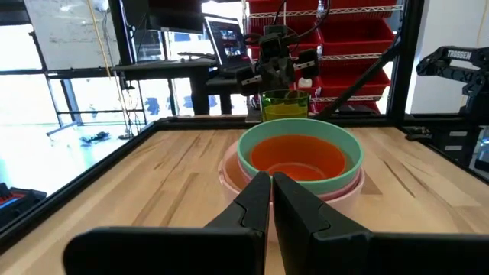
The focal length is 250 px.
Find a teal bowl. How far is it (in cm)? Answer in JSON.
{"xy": [318, 129], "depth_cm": 35.9}
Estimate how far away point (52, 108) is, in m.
3.437
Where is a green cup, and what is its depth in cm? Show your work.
Location: (284, 104)
Edge pixels: (260, 106), (308, 102)
Size in the image = sqrt((308 - 260)**2 + (106 - 102)**2) = 48 px
Physical size ~ 9.8 cm
Distance = focal length * physical size / size in the image = 250 * 9.8 / 48 = 51.0 cm
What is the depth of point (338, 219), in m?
0.064
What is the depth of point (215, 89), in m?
1.109
